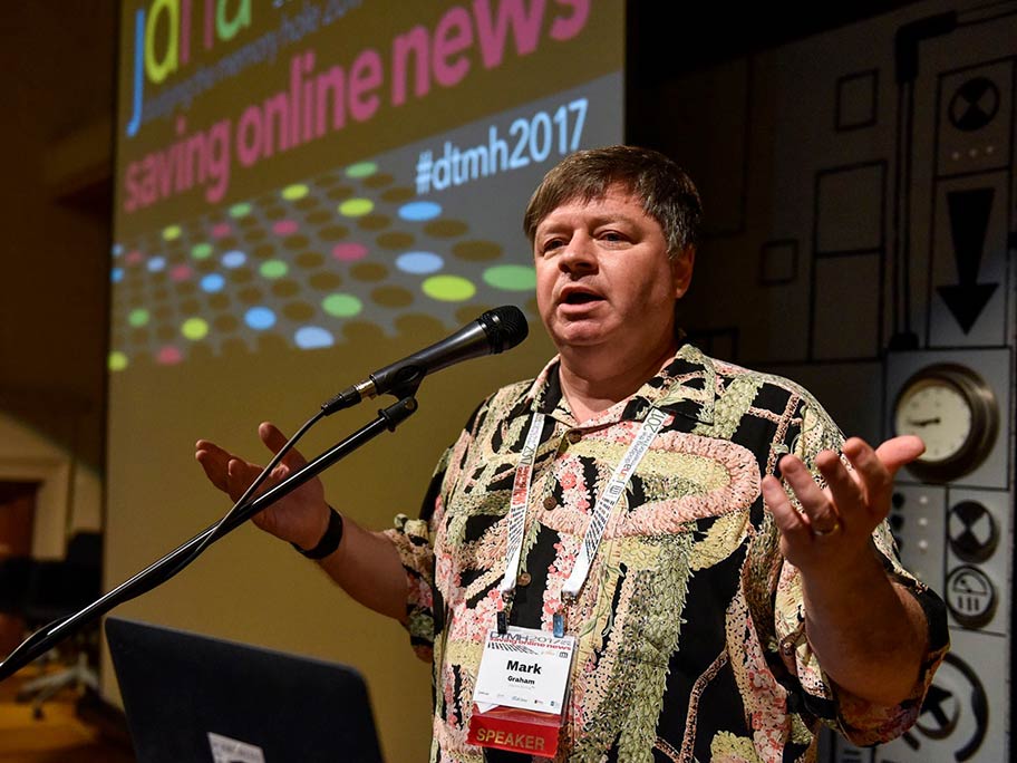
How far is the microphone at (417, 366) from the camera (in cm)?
132.1
